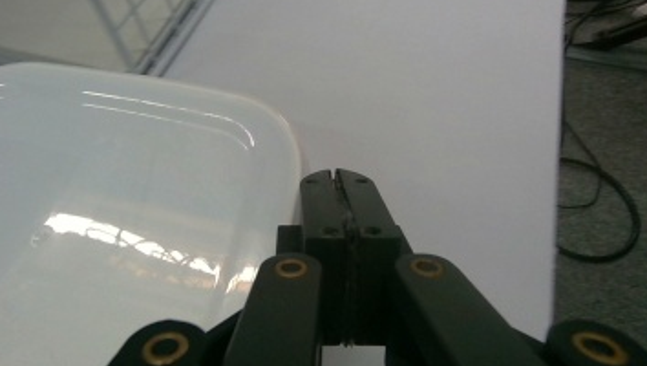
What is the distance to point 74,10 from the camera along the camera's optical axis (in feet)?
0.71

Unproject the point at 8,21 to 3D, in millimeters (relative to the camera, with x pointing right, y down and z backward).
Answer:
(-178, -91, -211)

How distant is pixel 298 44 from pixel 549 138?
13.6cm

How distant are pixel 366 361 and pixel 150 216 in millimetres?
105

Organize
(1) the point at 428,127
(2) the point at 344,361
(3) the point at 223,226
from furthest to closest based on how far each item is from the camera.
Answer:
(1) the point at 428,127 > (3) the point at 223,226 > (2) the point at 344,361

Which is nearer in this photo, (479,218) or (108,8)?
(479,218)

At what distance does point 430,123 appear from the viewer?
195 millimetres

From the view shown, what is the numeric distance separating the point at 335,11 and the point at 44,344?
0.718ft

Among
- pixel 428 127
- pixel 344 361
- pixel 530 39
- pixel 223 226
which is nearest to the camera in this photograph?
pixel 344 361

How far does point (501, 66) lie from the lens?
0.21 metres

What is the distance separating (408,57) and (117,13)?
0.16 meters

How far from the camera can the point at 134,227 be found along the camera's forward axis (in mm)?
165

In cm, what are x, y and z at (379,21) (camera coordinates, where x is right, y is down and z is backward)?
(3.2, -9.4, -23.3)

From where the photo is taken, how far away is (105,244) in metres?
0.16

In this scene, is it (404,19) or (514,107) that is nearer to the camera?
(514,107)

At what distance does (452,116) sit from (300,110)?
74 millimetres

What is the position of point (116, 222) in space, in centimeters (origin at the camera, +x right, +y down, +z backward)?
(-8.9, 1.7, -16.6)

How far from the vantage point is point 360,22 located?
23.2 cm

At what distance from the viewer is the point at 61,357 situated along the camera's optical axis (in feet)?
0.44

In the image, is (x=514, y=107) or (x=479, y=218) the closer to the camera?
(x=479, y=218)

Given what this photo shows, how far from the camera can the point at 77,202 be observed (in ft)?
0.56

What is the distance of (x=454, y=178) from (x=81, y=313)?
0.16 meters

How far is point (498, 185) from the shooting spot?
7.02 inches
